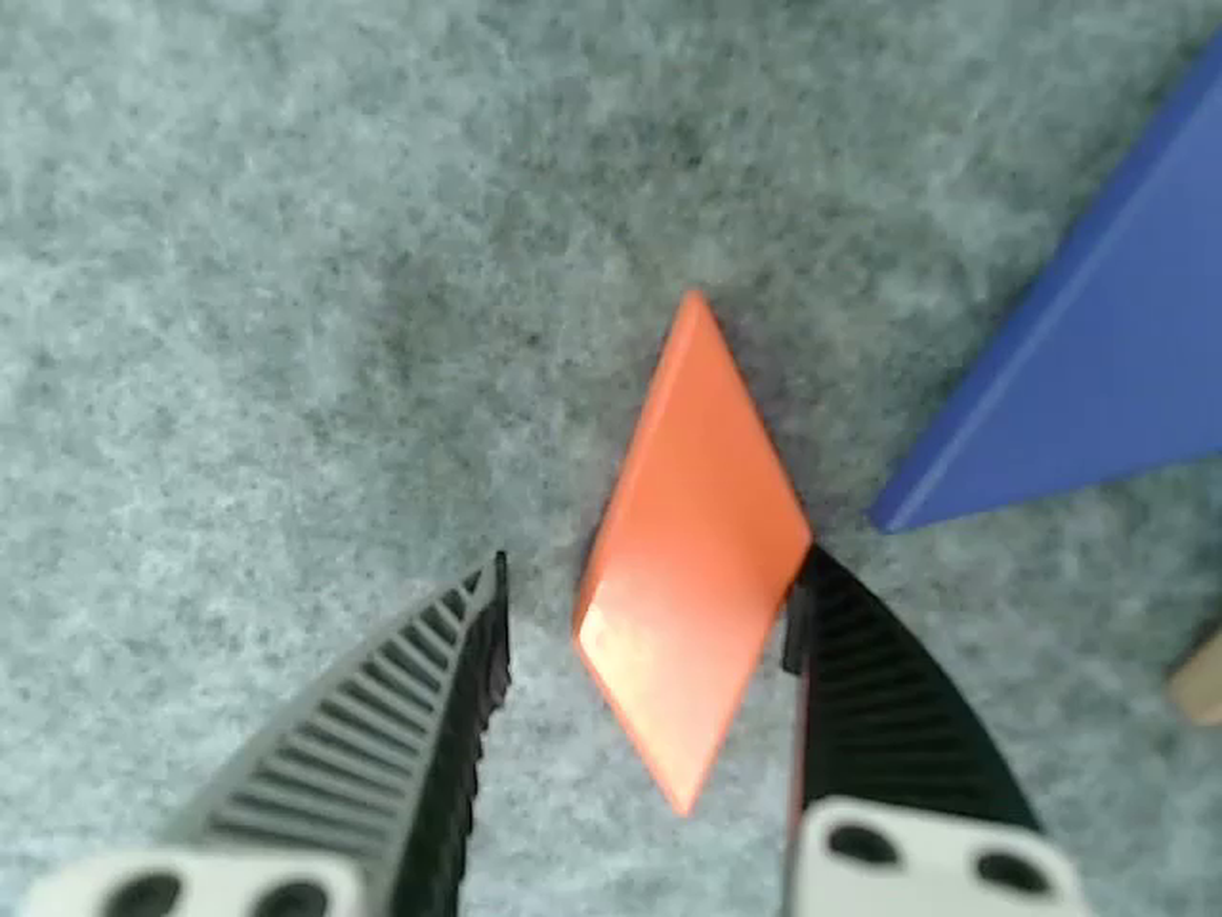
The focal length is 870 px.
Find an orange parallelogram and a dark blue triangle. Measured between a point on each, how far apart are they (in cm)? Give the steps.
Orange parallelogram: pixel (701, 543), depth ≈ 10.3 cm
Dark blue triangle: pixel (1096, 386), depth ≈ 9.4 cm
Difference in the image plane ≈ 4.5 cm
Depth difference = 10.3 - 9.4 = 0.9 cm
Distance = sqrt(difference in the image plane^2 + depth difference^2) = sqrt(4.5^2 + 0.9^2) = 4.6 cm
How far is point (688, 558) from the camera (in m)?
0.103
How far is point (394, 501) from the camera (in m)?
0.108
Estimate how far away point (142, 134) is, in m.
0.095
